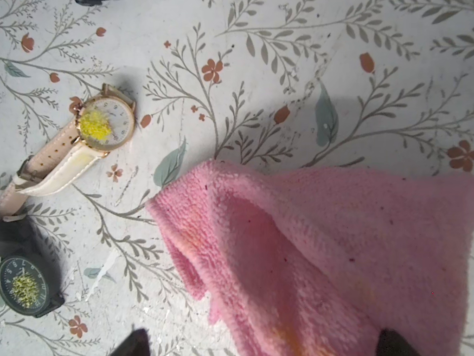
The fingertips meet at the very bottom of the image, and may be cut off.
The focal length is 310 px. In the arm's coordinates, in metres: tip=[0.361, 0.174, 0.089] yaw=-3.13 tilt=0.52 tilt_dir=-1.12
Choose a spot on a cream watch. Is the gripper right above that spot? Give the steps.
Cream watch: pixel (106, 122)
Going straight down, the gripper lands at: (280, 324)
Error right in the picture ≈ -0.112 m
Error up in the picture ≈ 0.074 m
Picture right, in the arm's axes = (cos(yaw), sin(yaw)) = (cos(-3.13), sin(-3.13)) = (-1.000, -0.012)
Picture up, in the arm's axes = (-sin(yaw), cos(yaw)) = (0.012, -1.000)
Move = error right * picture right + error up * picture up = -0.112 * (-1.000, -0.012) + 0.074 * (0.012, -1.000) = (0.113, -0.073) m
Target = tip + move = (0.361, 0.174) + (0.113, -0.073) = (0.474, 0.101) m
Length of the move = sqrt(0.113^2 + (-0.073)^2) = 0.135 m
Lined up (within 0.02 m)? 0.135 >= 0.02, so no
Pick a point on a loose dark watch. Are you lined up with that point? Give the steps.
Loose dark watch: pixel (25, 284)
Going straight down, the gripper lands at: (280, 324)
Error right in the picture ≈ -0.180 m
Error up in the picture ≈ -0.021 m (as if seen from straight overhead; perspective puts the point's pixel above the landing spot)
Picture right, in the arm's axes = (cos(yaw), sin(yaw)) = (cos(-3.13), sin(-3.13)) = (-1.000, -0.012)
Picture up, in the arm's axes = (-sin(yaw), cos(yaw)) = (0.012, -1.000)
Move = error right * picture right + error up * picture up = -0.180 * (-1.000, -0.012) + (-0.021) * (0.012, -1.000) = (0.180, 0.023) m
Target = tip + move = (0.361, 0.174) + (0.180, 0.023) = (0.541, 0.197) m
Length of the move = sqrt(0.180^2 + 0.023^2) = 0.181 m
Lined up (within 0.02 m)? 0.181 >= 0.02, so no
